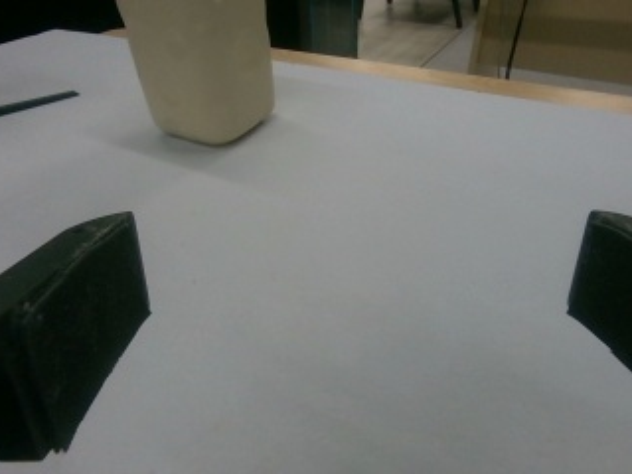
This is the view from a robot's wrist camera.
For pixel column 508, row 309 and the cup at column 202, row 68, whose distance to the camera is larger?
cup at column 202, row 68
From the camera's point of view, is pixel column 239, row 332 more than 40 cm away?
No
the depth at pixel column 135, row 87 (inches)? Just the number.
17.3
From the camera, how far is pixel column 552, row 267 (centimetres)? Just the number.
21.3
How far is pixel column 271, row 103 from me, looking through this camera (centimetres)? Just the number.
35.1
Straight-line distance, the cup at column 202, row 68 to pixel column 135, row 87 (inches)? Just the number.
7.5
